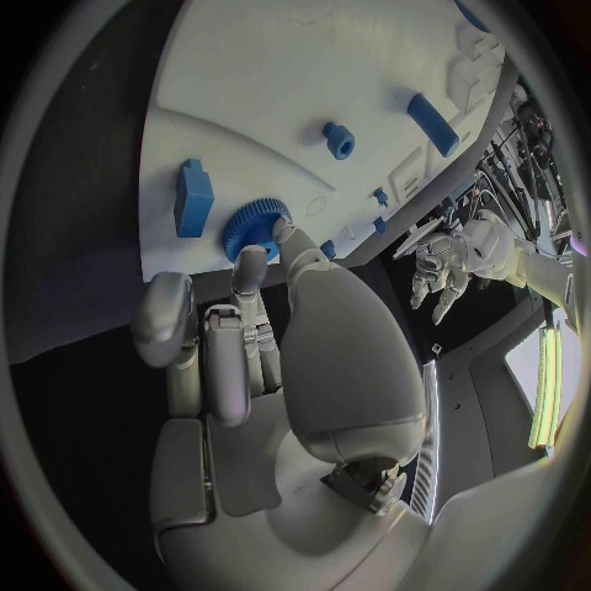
The image puts the blue block at (191, 198) at a depth of 2 inches.
Seen from the camera, the gear at (251, 229) lies at a depth of 4 inches.
The real-world distance between the blue block at (191, 198) and point (351, 127) is approximately 4 inches.
